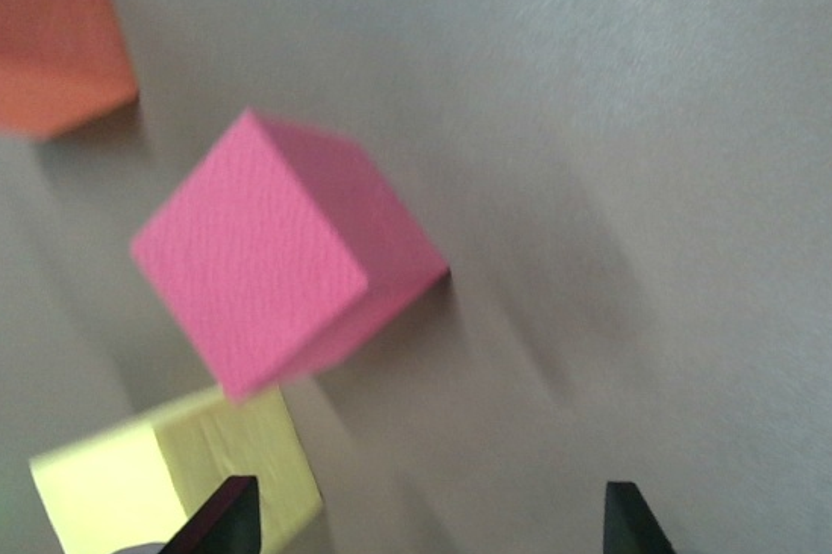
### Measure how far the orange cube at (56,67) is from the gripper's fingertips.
About 20.4 centimeters from the orange cube at (56,67).

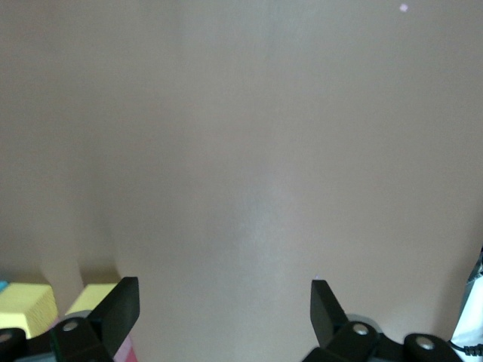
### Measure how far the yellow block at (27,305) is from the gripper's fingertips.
About 40.8 centimeters from the yellow block at (27,305).

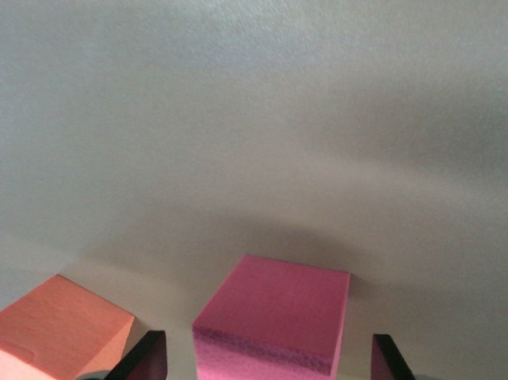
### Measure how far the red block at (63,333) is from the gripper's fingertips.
About 13.4 centimeters from the red block at (63,333).

